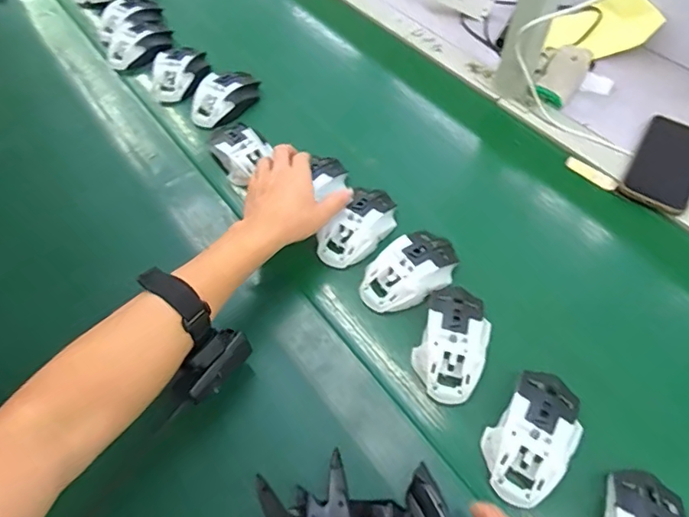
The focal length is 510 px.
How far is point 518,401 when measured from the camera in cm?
45.2

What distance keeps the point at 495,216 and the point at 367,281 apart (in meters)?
0.65

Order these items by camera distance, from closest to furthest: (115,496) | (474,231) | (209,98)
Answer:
(115,496) < (209,98) < (474,231)

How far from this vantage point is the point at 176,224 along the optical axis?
3.206 feet

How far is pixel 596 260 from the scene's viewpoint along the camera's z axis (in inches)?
39.26

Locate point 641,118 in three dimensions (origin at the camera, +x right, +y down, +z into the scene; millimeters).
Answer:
(423, -201, 701)

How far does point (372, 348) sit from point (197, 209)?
1.886ft

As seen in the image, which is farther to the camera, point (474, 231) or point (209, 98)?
point (474, 231)

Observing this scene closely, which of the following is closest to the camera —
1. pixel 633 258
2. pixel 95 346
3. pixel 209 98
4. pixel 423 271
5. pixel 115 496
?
pixel 95 346

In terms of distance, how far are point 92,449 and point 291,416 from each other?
6.86 inches

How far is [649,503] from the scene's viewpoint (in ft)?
1.36

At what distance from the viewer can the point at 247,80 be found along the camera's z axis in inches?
27.86

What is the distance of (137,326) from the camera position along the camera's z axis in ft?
1.33

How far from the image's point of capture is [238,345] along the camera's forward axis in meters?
0.46

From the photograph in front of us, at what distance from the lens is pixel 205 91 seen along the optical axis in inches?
27.24

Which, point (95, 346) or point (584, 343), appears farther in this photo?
point (584, 343)

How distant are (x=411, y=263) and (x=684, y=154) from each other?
40.4 cm

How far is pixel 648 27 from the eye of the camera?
0.76 m

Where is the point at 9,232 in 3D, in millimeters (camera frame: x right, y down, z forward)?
(-581, -48, 879)

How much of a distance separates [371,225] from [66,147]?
0.53 m

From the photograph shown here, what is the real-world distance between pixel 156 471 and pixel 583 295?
0.85 metres

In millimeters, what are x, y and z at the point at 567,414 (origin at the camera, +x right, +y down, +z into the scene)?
(192, 132, 449)
